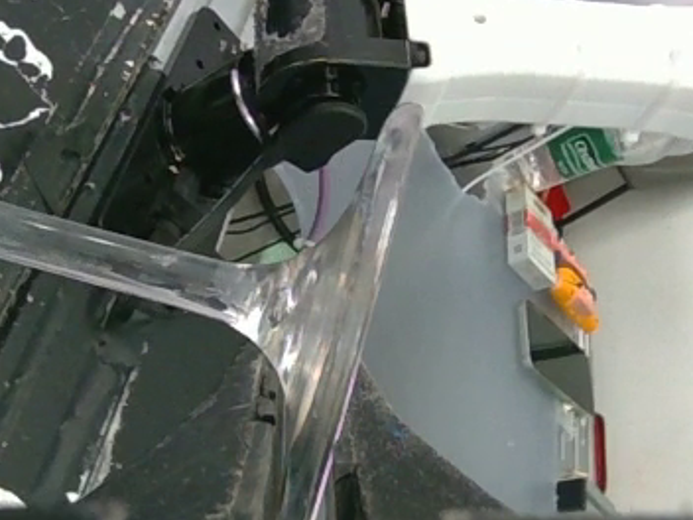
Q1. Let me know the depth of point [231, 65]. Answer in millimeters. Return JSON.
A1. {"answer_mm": 439}

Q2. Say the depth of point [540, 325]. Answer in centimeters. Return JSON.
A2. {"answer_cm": 82.0}

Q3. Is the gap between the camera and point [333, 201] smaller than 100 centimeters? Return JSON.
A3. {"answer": true}

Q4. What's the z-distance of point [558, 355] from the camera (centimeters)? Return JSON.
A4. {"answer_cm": 83.7}

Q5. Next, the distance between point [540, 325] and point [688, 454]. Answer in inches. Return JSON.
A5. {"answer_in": 70.2}

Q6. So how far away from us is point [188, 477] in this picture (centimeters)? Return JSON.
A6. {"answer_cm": 8.4}

